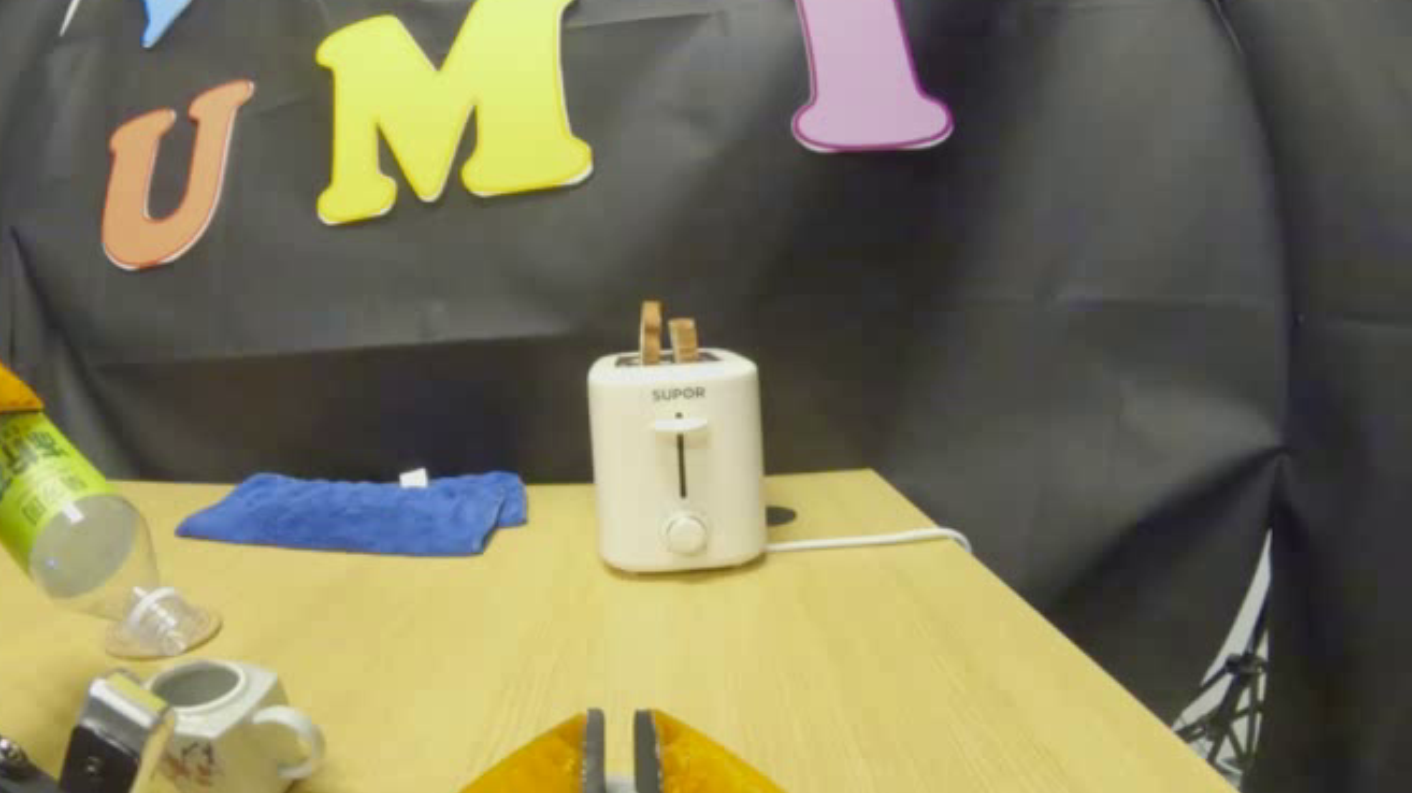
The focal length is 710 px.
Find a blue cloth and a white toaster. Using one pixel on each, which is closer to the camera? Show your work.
Blue cloth: at (353, 510), depth ≈ 67.5 cm
White toaster: at (675, 458), depth ≈ 49.7 cm
Depths: 49.7 < 67.5
Answer: white toaster
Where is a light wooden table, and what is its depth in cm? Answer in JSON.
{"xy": [880, 699], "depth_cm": 31.3}
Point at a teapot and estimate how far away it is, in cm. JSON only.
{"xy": [231, 731], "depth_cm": 21.4}
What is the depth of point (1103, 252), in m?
0.569
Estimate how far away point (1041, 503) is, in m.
0.665
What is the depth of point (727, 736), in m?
0.301
